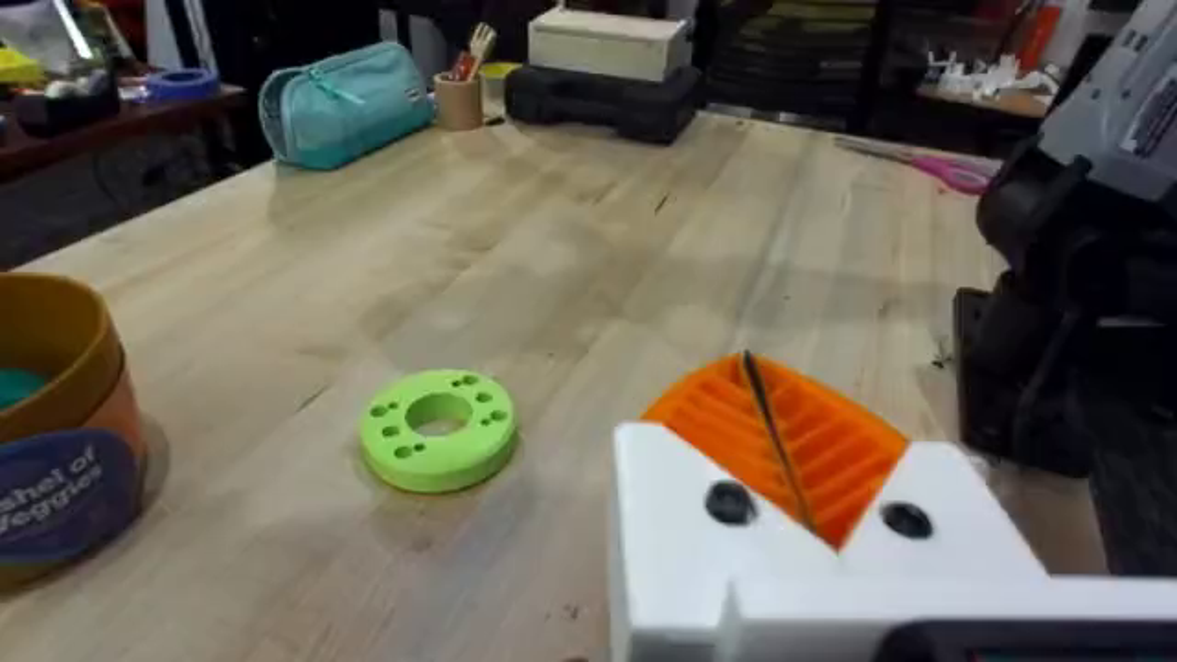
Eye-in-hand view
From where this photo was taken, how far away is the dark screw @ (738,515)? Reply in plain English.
It's about 111mm away.
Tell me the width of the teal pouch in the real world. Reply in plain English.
roughly 111mm
